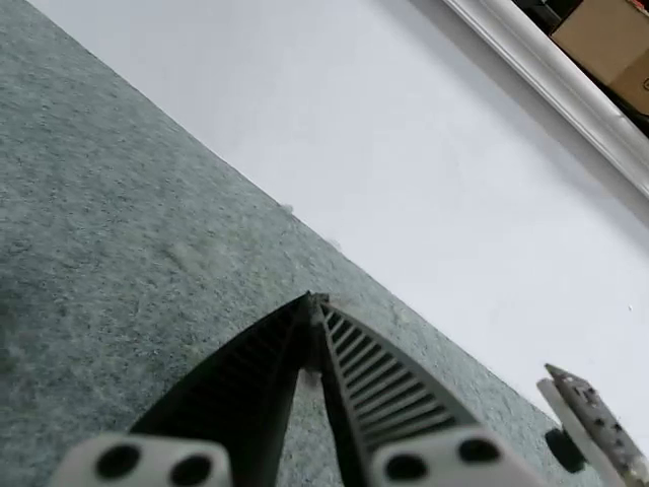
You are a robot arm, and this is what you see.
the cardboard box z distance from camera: 37 centimetres.
